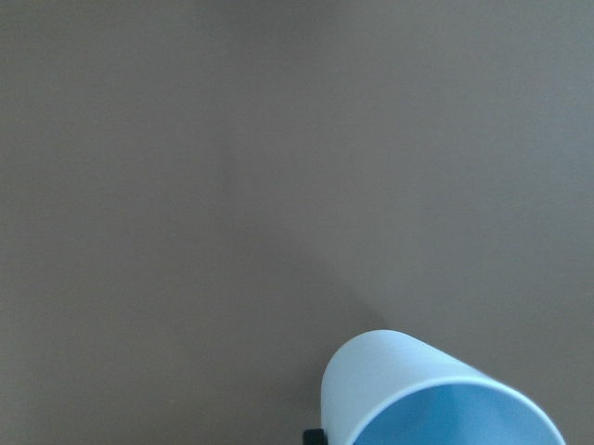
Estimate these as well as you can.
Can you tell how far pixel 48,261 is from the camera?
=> About 0.209 metres.
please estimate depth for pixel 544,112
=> About 0.221 metres.
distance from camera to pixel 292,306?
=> About 0.216 metres.
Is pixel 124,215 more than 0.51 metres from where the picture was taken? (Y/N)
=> N.
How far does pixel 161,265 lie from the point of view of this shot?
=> About 0.212 metres.
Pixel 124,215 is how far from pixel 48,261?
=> About 0.043 metres.
